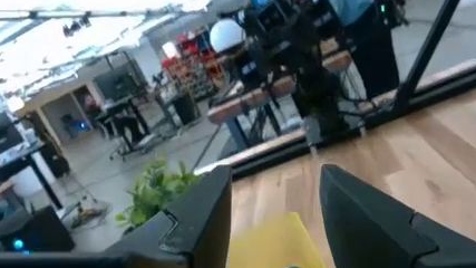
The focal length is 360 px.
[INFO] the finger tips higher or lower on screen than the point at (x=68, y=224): higher
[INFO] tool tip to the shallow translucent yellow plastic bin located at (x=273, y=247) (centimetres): 37
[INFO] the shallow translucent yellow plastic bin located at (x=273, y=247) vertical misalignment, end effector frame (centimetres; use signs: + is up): -25
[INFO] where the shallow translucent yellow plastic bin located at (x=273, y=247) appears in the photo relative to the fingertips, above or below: below
